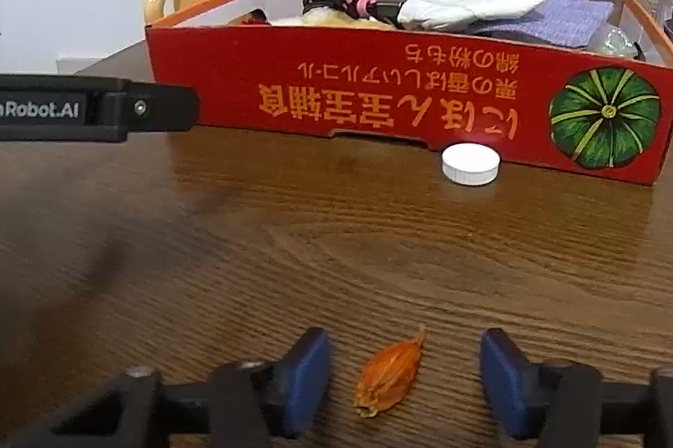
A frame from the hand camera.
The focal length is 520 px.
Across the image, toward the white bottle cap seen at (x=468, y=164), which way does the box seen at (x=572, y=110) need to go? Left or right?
left

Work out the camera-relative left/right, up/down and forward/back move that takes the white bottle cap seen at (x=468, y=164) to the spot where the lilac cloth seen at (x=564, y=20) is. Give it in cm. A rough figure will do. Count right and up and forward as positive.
(+7, +9, +3)

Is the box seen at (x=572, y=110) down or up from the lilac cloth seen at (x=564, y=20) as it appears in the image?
down

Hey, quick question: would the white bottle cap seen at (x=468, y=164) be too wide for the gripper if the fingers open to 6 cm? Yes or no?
No

